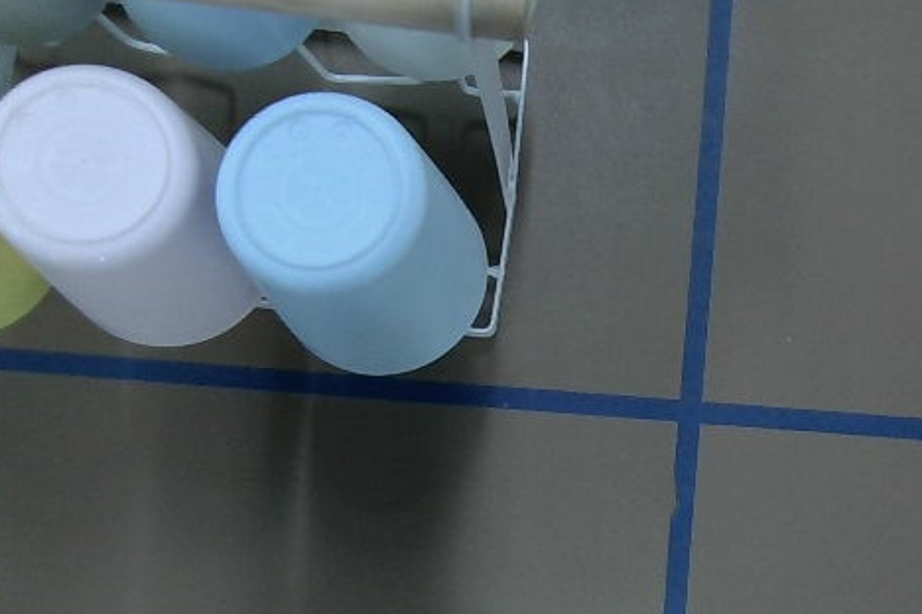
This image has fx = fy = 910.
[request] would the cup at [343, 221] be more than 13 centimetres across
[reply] no
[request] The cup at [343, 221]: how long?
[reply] I'd say 9.3 centimetres.
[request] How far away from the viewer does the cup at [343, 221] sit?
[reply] Depth: 24.1 centimetres.
